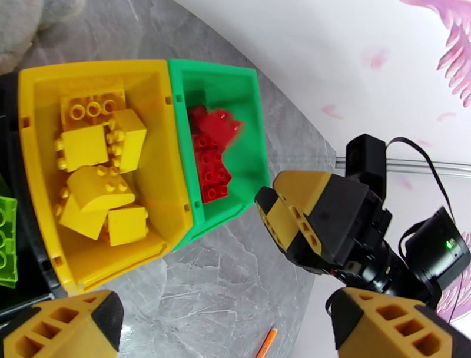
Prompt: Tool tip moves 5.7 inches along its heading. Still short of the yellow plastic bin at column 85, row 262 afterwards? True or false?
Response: False

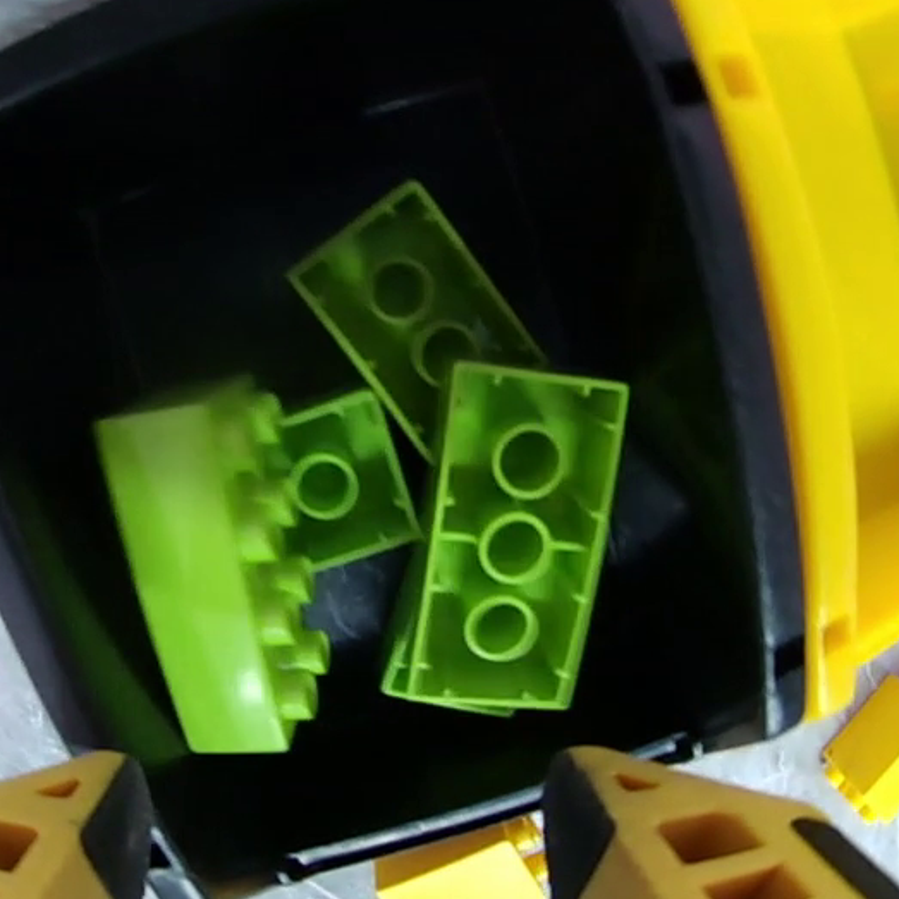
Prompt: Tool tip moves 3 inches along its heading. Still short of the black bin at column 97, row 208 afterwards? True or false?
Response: True

